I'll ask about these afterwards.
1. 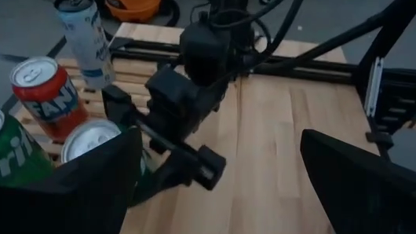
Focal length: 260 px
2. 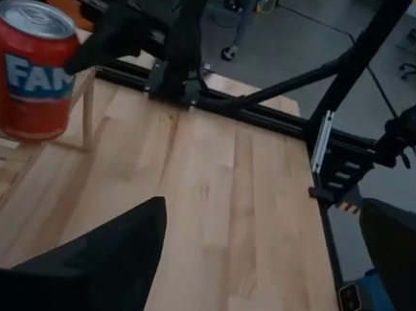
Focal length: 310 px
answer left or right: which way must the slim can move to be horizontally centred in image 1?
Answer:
Right
